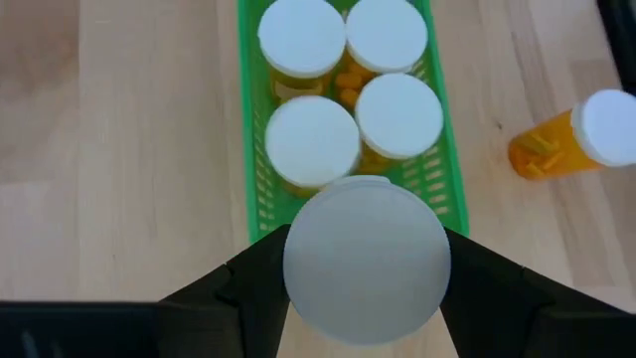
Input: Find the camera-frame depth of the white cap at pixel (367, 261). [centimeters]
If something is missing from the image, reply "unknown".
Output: 8.8 centimeters
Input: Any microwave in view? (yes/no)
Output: No
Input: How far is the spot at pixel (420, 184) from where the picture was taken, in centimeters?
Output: 19.2 centimeters
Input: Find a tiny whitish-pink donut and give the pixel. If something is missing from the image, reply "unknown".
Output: unknown
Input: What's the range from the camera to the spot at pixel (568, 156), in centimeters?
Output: 19.9 centimeters
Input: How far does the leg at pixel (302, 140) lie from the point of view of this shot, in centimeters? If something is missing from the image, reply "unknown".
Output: unknown
